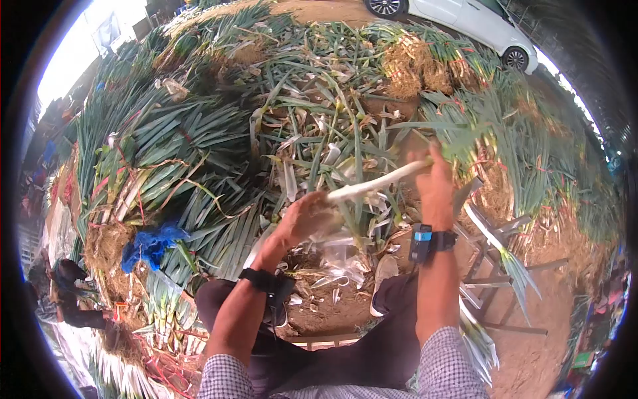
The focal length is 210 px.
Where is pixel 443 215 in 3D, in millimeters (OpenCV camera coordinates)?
(213, 18, 338)

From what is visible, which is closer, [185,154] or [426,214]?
[426,214]

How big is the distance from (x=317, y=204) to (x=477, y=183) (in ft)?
2.026

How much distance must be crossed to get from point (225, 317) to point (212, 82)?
135.1 centimetres

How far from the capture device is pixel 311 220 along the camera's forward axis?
0.394 meters

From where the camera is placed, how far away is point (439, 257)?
1.057 ft

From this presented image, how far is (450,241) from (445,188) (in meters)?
0.100

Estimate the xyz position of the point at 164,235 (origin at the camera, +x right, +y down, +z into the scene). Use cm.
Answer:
(-54.6, 9.7, 51.3)

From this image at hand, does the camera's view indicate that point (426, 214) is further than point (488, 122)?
No

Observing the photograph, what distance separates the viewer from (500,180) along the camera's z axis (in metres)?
0.741

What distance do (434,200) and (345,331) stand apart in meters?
0.651

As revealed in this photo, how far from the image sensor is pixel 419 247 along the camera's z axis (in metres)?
0.322

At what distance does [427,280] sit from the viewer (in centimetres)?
32.9

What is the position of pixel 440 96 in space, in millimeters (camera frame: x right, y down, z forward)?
(707, -691, 1012)

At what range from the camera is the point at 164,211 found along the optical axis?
1.896 ft

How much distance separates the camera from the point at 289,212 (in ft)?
1.288

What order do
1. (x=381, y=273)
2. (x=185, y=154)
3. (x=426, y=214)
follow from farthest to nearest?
(x=381, y=273), (x=185, y=154), (x=426, y=214)

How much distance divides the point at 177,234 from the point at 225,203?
9.45 inches

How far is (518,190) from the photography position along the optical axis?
0.729 m

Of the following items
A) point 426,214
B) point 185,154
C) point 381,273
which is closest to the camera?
point 426,214

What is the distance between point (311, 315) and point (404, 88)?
1423mm

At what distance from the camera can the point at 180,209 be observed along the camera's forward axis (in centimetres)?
61.9
